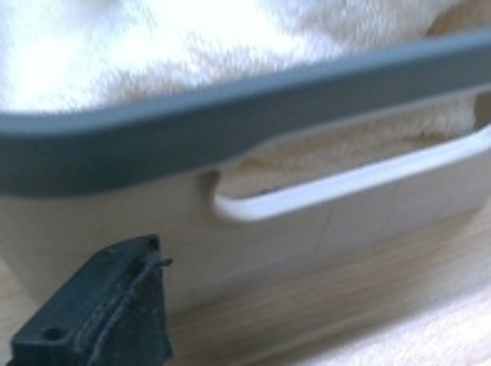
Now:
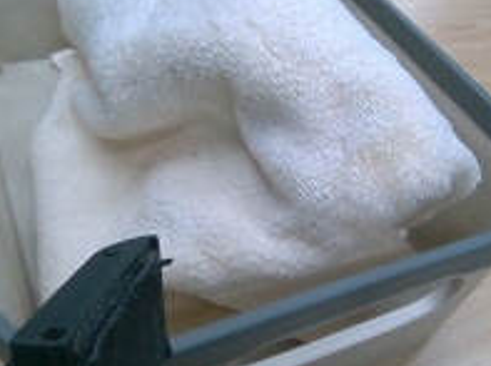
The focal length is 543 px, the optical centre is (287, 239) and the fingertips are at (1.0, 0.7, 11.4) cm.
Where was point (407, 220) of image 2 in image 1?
out of view
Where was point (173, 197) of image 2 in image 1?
out of view
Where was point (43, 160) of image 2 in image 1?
out of view
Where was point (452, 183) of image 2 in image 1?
out of view
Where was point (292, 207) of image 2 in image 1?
out of view
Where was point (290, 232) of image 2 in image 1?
[309, 22]
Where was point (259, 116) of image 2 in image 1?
out of view
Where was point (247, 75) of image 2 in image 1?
out of view
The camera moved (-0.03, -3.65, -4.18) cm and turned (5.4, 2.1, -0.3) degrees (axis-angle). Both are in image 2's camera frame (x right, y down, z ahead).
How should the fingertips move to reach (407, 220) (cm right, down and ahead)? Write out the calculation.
Same point in image 1: out of view, so can't triangulate
Estimated depth ≈ 16.6 cm
Right of the camera = (x - centre x) * depth / focal length = (407 - 287) * 16.6 / 543 = 3.7 cm
Down from the camera = (y - centre y) * depth / focal length = (220 - 239) * 16.6 / 543 = -0.6 cm
From the fingertips = (right, down, depth) - fingertips = (3.7, -0.6, 16.6) - (1.0, 0.7, 11.4) = (2.7, -1.3, 5.2) cm
Between the fingers? no
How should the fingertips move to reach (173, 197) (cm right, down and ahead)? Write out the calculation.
Same point in image 1: out of view, so can't triangulate
Estimated depth ≈ 18.3 cm
Right of the camera = (x - centre x) * depth / focal length = (173 - 287) * 18.3 / 543 = -3.8 cm
Down from the camera = (y - centre y) * depth / focal length = (197 - 239) * 18.3 / 543 = -1.4 cm
From the fingertips = (right, down, depth) - fingertips = (-3.8, -1.4, 18.3) - (1.0, 0.7, 11.4) = (-4.8, -2.1, 6.9) cm
Between the fingers? no
